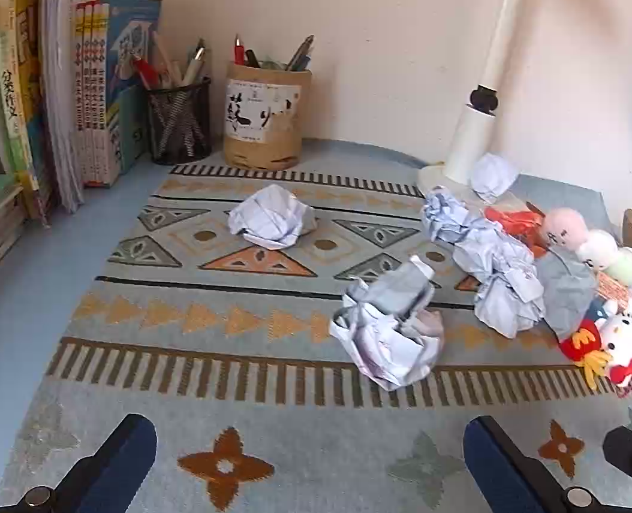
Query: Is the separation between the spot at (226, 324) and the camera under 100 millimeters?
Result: no
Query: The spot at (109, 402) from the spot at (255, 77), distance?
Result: approximately 333 millimeters
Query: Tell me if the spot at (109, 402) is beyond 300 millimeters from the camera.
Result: no
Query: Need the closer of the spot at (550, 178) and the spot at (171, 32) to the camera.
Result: the spot at (171, 32)
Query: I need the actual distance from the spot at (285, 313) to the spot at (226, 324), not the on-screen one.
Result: approximately 39 millimeters
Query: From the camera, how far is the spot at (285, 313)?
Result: approximately 236 millimeters
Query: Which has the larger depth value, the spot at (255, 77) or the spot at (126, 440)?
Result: the spot at (255, 77)
